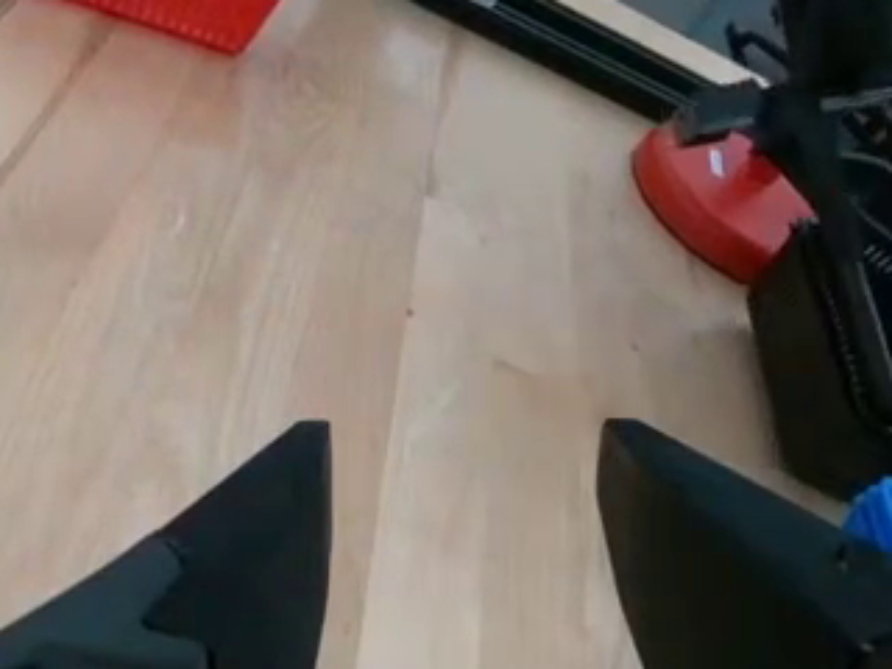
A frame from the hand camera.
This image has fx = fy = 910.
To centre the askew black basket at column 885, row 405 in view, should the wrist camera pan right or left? Right.
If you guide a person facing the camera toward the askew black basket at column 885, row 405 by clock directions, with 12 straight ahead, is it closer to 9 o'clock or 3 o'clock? 9 o'clock.
